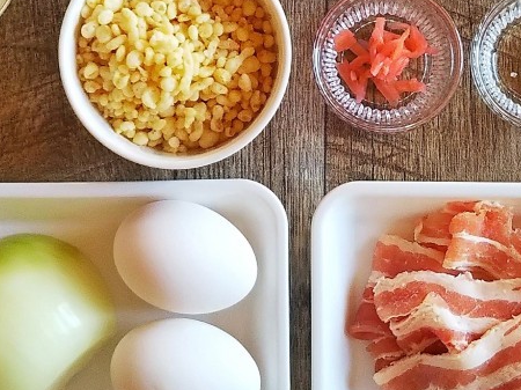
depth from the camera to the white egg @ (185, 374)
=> about 43.7 cm
